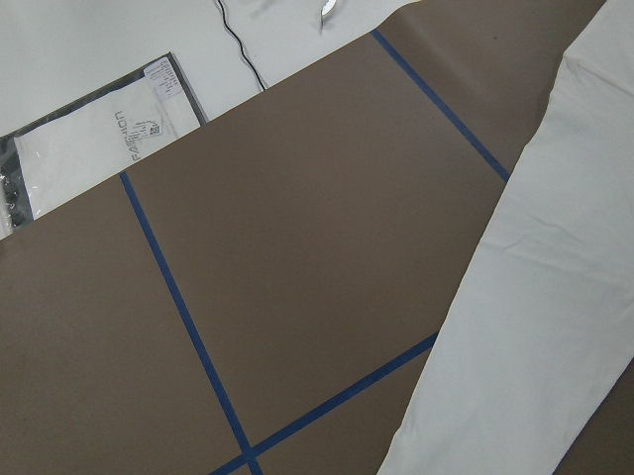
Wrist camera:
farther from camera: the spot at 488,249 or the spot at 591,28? spot at 591,28
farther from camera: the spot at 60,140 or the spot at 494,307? spot at 60,140
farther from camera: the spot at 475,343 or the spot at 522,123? spot at 522,123
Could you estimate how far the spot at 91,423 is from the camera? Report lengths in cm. 49.9
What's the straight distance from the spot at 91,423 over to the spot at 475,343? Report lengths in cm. 41.9
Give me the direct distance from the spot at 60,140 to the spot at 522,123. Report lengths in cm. 73.5
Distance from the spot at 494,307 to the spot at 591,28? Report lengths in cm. 40.5
